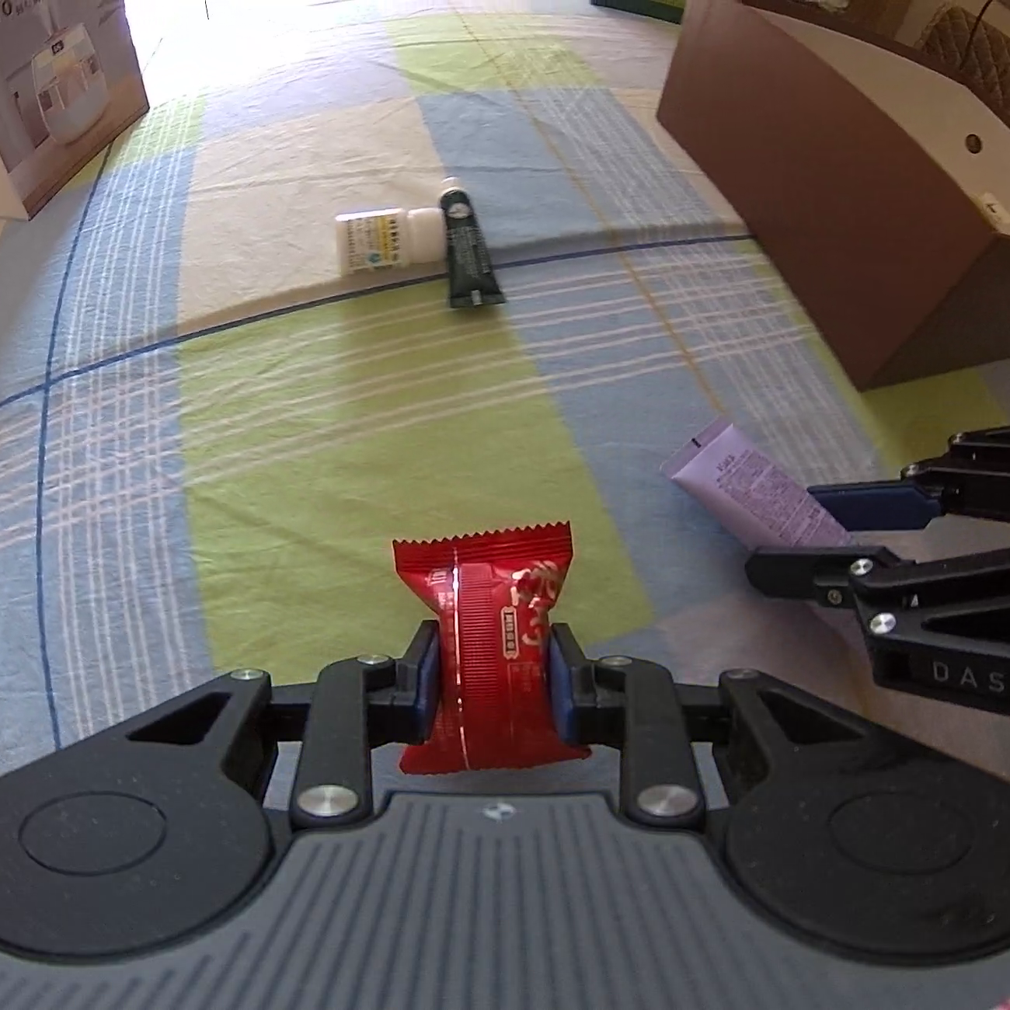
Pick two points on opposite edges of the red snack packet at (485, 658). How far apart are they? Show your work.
Actual span ≈ 6.3 cm
Opposite edges: (475, 533), (495, 769)
Span in the image = √((495 − 475)² + (769 − 533)²) = 237 px
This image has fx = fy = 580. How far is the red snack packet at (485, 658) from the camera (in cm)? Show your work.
Depth = focal length × actual span ÷ span in the image = 580 × 6.3 ÷ 237 = 15.4 cm
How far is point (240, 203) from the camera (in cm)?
26.5
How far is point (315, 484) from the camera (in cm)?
20.6
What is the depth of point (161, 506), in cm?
19.5
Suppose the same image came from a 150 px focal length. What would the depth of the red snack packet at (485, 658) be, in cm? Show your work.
Depth = focal length × actual span ÷ span in the image = 150 × 6.3 ÷ 237 = 4.0 cm
